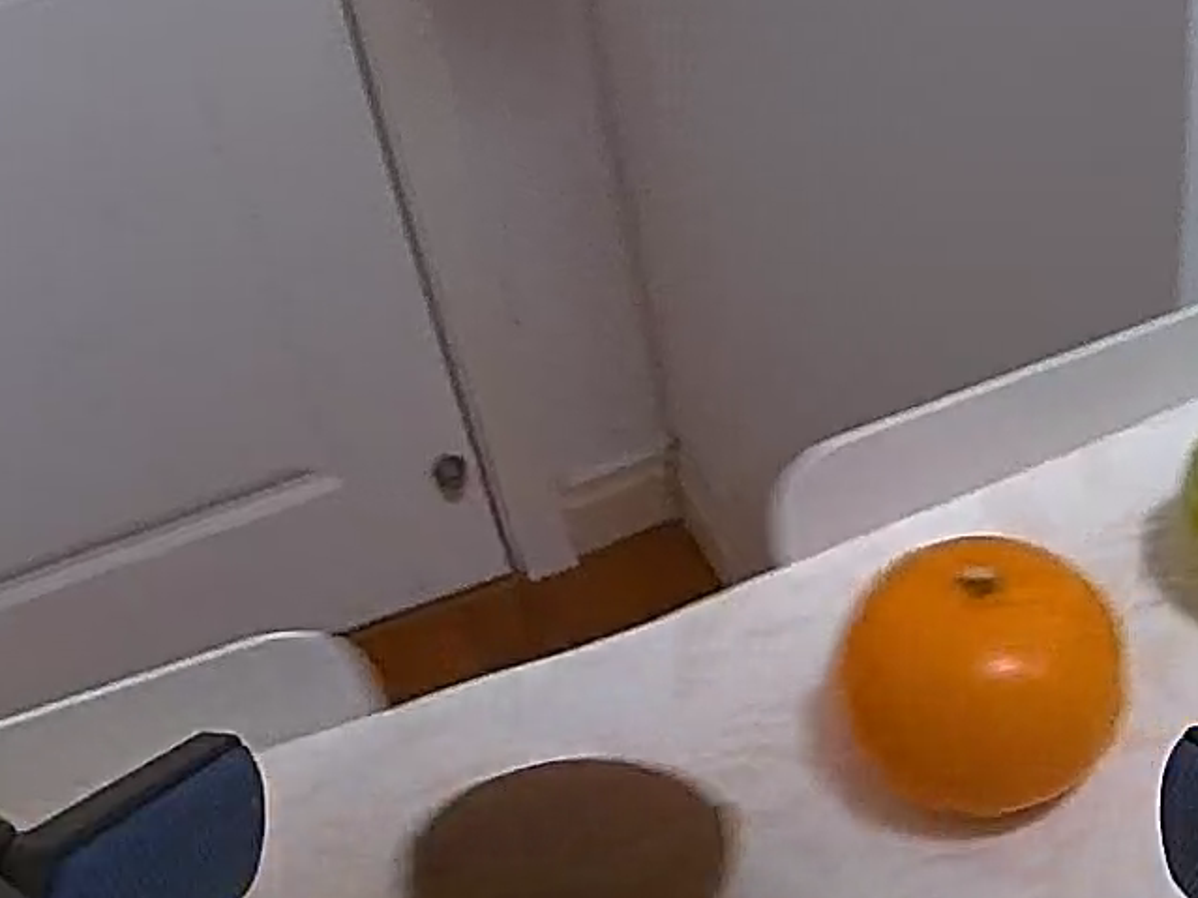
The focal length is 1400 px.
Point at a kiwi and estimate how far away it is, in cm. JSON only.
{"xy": [569, 876], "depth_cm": 25.1}
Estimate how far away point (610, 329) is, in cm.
132.5
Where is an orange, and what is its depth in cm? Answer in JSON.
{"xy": [981, 675], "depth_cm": 26.2}
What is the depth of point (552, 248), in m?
1.254
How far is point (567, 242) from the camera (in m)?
1.256
